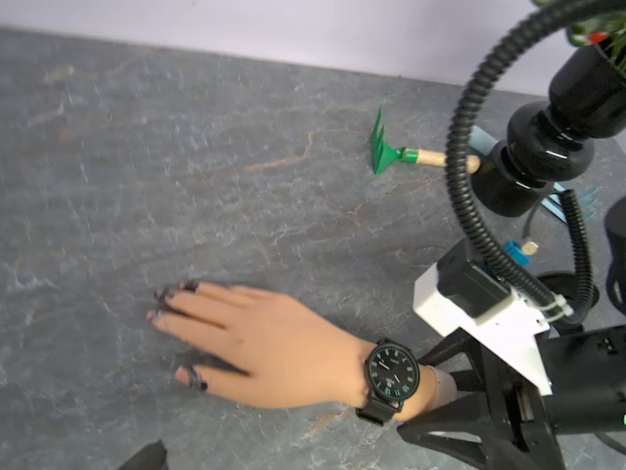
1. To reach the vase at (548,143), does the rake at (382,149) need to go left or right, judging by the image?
Right
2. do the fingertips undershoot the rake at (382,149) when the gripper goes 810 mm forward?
Nope
